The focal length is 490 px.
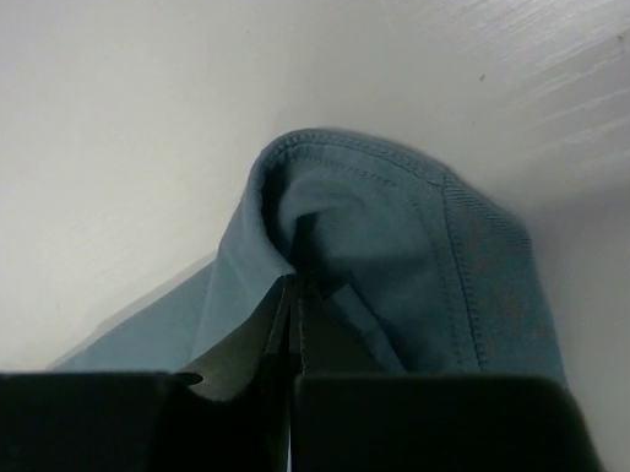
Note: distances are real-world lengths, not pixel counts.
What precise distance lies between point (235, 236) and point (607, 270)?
113 mm

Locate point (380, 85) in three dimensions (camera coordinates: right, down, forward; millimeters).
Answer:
(18, -42, 134)

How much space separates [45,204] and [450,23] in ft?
0.740

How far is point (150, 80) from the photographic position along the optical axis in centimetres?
17.9

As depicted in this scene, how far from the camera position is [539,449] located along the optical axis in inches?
1.21

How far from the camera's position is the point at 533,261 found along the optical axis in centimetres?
13.1

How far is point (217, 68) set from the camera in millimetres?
161

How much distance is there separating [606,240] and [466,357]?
51 millimetres

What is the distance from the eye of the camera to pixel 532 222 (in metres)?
0.127

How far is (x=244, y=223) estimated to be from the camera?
0.533ft

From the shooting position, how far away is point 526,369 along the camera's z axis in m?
0.140

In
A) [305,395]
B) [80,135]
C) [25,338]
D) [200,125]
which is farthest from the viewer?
[25,338]

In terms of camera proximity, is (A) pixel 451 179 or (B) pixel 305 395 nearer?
(B) pixel 305 395

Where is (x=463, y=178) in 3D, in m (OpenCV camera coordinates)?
(0.041, -0.016, 0.132)

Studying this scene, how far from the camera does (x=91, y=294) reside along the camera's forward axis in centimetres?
26.6

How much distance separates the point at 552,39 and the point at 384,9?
0.042m

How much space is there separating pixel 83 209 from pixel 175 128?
0.087 metres

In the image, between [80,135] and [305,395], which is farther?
[80,135]

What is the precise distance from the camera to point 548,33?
0.108m

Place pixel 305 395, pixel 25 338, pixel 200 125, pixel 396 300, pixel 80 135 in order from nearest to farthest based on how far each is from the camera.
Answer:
1. pixel 305 395
2. pixel 396 300
3. pixel 200 125
4. pixel 80 135
5. pixel 25 338

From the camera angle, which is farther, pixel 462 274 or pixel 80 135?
pixel 80 135

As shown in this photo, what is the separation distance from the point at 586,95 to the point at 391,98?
4.8 centimetres

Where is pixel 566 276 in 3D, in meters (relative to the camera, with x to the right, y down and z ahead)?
(0.067, 0.011, 0.128)
